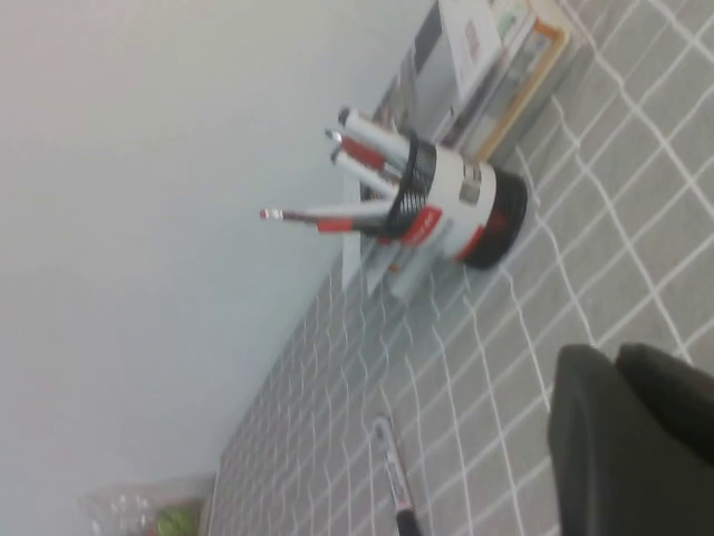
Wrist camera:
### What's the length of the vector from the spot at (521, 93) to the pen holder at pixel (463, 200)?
approx. 105mm

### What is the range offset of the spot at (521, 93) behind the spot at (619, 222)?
approx. 127mm

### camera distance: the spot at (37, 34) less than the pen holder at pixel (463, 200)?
no

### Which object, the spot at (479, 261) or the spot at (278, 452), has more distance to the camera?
the spot at (278, 452)

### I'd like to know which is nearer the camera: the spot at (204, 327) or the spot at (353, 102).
the spot at (353, 102)

